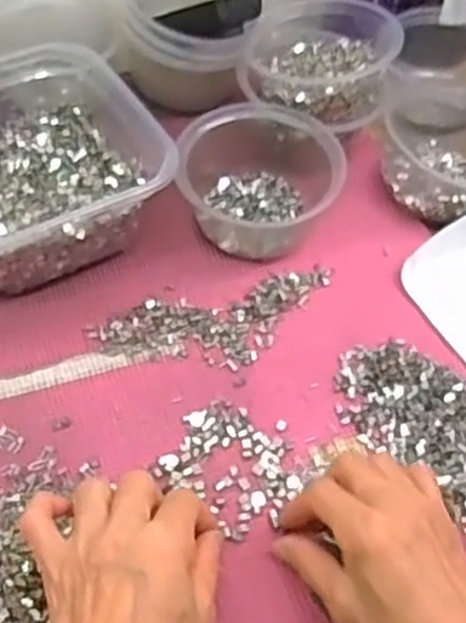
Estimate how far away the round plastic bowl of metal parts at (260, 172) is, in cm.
55.2
